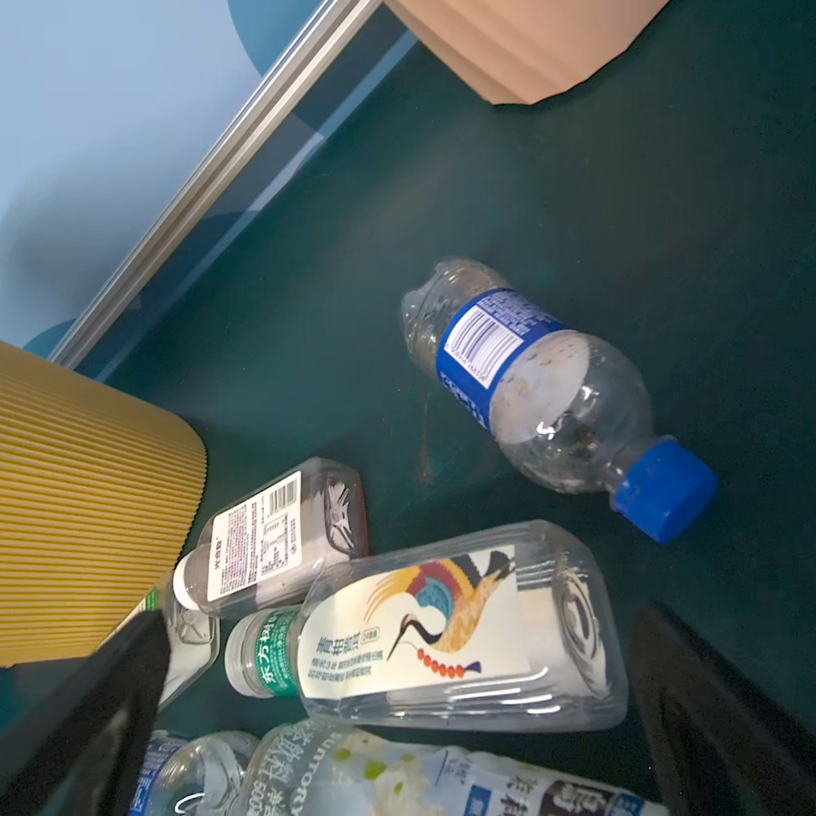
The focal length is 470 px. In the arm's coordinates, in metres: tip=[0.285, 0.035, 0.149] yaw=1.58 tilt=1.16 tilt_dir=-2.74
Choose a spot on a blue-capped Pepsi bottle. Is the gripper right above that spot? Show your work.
Blue-capped Pepsi bottle: pixel (543, 382)
Going straight down, the gripper lands at: (553, 641)
Offset right in the image ≈ 0.015 m, ignoring height (the point only appears left of the landing spot because of the viewpoint)
Offset up in the image ≈ 0.082 m
Image right, in the arm's axes = (cos(yaw), sin(yaw)) = (cos(1.58), sin(1.58)) = (-0.009, 1.000)
Image up, in the arm's axes = (-sin(yaw), cos(yaw)) = (-1.000, -0.009)
Move = offset right × image right + offset up × image up = 0.015 × (-0.009, 1.000) + 0.082 × (-1.000, -0.009) = (-0.082, 0.014) m
Goal = tip + move = (0.285, 0.035) + (-0.082, 0.014) = (0.203, 0.049) m
Distance to move = √((-0.082)² + 0.014²) = 0.083 m
Lined up (within 0.02 m)? 0.083 ≥ 0.02, so no
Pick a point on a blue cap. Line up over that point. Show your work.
Blue cap: pixel (664, 495)
Going straight down, the gripper lands at: (553, 641)
Offset right in the image ≈ 0.041 m
Offset up in the image ≈ 0.039 m
Image right, in the arm's axes = (cos(yaw), sin(yaw)) = (cos(1.58), sin(1.58)) = (-0.009, 1.000)
Image up, in the arm's axes = (-sin(yaw), cos(yaw)) = (-1.000, -0.009)
Move = offset right × image right + offset up × image up = 0.041 × (-0.009, 1.000) + 0.039 × (-1.000, -0.009) = (-0.039, 0.041) m
Goal = tip + move = (0.285, 0.035) + (-0.039, 0.041) = (0.246, 0.076) m
Distance to move = √((-0.039)² + 0.041²) = 0.057 m
Already lined up (within 0.02 m)? 0.057 ≥ 0.02, so no
